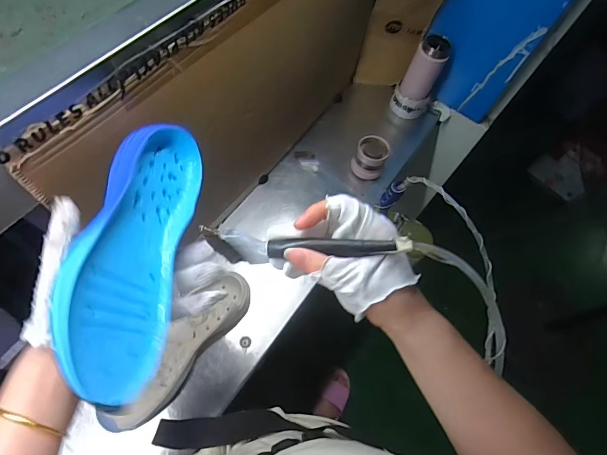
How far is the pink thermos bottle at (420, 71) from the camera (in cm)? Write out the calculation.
Edge pixels: (439, 35), (402, 119)
Physical size ≈ 20.1 cm
Size in pixels = √((439 − 402)² + (119 − 35)²) = 92 px
Focal length ≈ 380 px
Distance = focal length × physical size ÷ size in pixels = 380 × 20.1 ÷ 92 = 83.0 cm
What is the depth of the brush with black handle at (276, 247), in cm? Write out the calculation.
Edge pixels: (202, 234), (413, 247)
Physical size ≈ 16.8 cm
Size in pixels = √((413 − 202)² + (247 − 234)²) = 211 px
Distance = focal length × physical size ÷ size in pixels = 380 × 16.8 ÷ 211 = 30.3 cm
